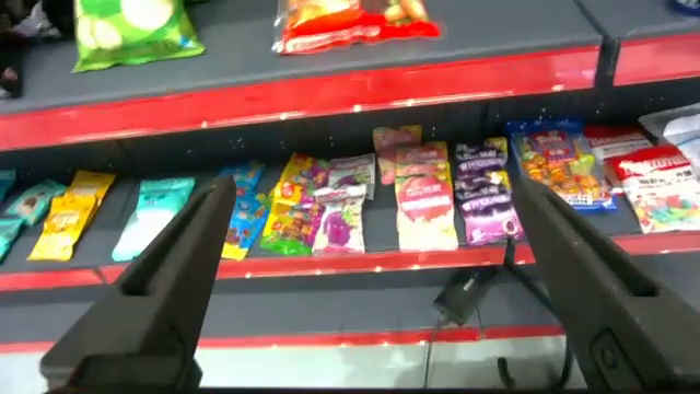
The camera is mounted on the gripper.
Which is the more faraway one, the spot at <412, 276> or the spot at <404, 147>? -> spot at <412, 276>
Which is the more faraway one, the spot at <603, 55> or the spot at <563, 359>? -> spot at <563, 359>
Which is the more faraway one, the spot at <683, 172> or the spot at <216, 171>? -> spot at <216, 171>
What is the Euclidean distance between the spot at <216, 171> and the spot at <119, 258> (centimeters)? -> 28.6
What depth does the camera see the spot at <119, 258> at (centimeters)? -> 78.3
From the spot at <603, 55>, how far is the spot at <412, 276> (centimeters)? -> 78.9
